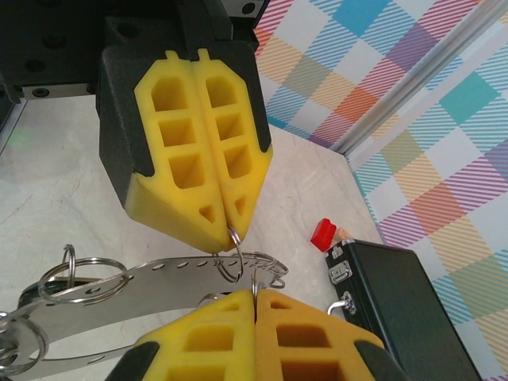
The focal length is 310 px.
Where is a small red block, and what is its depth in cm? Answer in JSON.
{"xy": [321, 238], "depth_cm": 56.2}
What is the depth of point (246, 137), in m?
0.110
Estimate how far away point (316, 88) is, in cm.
75.8
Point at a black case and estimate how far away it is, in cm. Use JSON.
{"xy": [399, 307], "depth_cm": 48.0}
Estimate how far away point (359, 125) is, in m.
0.864
